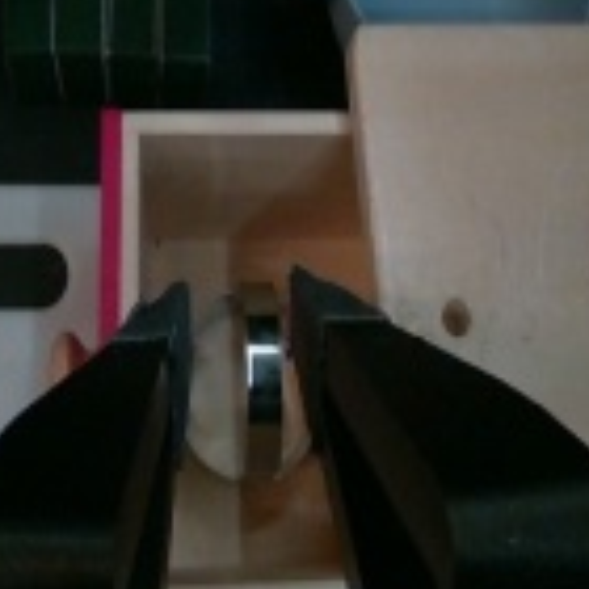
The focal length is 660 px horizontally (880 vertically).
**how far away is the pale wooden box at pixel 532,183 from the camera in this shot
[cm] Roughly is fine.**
21 cm.

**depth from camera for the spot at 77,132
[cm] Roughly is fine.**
30 cm.

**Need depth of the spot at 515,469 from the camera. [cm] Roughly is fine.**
8 cm.

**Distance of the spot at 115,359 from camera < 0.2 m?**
Yes.

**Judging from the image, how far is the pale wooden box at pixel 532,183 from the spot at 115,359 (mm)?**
148 mm.

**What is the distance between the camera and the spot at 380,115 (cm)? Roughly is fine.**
20 cm.

